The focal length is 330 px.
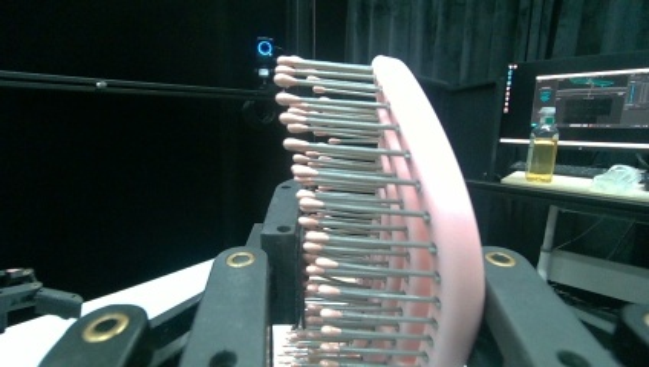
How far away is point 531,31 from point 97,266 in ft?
7.03

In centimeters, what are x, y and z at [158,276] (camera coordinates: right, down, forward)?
(-61.6, 34.6, 123.4)

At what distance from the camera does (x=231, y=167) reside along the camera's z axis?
137.9 centimetres

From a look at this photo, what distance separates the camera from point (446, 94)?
5.698 feet

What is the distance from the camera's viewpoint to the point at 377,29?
2160 millimetres

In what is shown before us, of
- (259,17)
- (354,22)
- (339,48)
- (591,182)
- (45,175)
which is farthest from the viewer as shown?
(354,22)

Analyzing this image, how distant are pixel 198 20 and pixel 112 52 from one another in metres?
0.32

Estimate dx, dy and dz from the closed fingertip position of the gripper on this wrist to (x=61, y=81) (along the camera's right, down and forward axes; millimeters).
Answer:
(-728, -286, 794)

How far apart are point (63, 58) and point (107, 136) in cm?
23.8

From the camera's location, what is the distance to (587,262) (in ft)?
4.54

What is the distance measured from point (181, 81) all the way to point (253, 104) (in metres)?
0.31

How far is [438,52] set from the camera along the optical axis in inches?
77.28

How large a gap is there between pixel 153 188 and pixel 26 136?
37.1 centimetres

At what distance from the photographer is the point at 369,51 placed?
221.9 centimetres

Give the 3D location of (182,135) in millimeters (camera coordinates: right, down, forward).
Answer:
(-512, -175, 1207)

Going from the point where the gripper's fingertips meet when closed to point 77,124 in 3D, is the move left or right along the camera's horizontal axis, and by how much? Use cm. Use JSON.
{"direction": "left", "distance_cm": 73.6}

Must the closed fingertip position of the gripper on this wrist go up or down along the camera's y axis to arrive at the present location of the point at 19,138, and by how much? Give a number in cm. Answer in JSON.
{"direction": "up", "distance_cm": 12.8}

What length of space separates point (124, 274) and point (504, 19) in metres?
2.10

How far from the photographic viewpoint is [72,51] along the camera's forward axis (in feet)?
3.08

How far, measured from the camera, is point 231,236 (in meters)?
1.43

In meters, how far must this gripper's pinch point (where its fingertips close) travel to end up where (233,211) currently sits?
1.37

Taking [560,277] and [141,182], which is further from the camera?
[560,277]

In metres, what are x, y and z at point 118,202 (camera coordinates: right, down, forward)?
(-0.678, 0.064, 1.093)

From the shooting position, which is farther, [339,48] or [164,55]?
[339,48]

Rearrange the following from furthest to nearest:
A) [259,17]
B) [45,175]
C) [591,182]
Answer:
[259,17] → [591,182] → [45,175]

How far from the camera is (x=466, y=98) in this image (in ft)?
5.33

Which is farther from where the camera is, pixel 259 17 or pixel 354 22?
pixel 354 22
